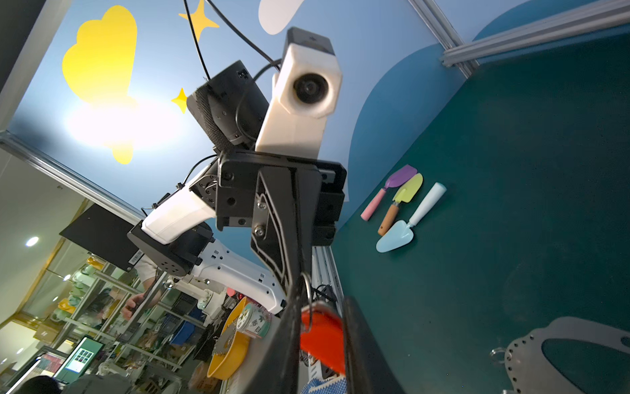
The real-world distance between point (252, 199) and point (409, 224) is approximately 44cm.
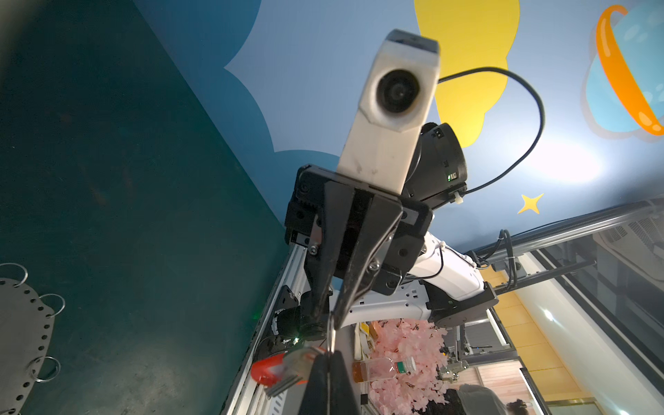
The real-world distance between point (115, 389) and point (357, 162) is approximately 35cm.
